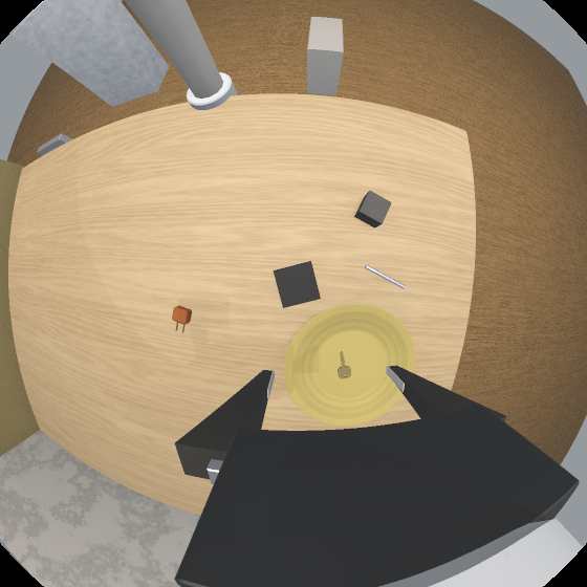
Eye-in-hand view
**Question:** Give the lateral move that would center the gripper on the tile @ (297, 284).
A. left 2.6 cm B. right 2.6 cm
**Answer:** A.

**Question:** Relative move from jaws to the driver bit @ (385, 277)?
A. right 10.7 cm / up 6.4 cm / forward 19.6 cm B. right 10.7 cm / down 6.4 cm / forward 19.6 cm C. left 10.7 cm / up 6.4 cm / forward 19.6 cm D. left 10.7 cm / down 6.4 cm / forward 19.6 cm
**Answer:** A.

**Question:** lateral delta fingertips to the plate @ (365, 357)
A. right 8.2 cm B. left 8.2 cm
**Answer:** A.

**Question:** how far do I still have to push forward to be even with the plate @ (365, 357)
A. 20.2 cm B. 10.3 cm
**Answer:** A.

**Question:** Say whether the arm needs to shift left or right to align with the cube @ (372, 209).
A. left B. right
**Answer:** B.

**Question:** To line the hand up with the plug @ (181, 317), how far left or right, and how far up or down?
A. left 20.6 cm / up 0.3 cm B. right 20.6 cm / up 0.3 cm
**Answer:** A.

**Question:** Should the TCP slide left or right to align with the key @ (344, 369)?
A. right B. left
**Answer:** A.

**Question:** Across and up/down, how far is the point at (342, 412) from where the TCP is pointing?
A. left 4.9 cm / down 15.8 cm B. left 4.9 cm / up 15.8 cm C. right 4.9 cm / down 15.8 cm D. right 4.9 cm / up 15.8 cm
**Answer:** C.

